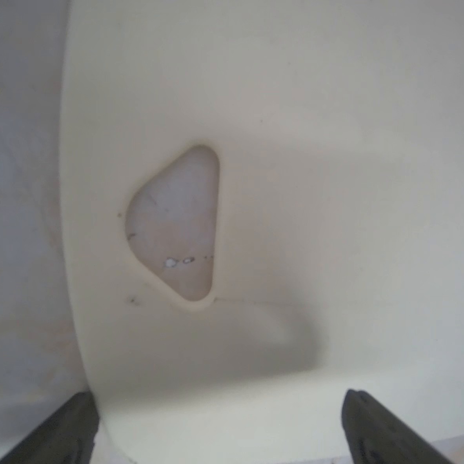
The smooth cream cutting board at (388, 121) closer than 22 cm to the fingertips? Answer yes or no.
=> Yes
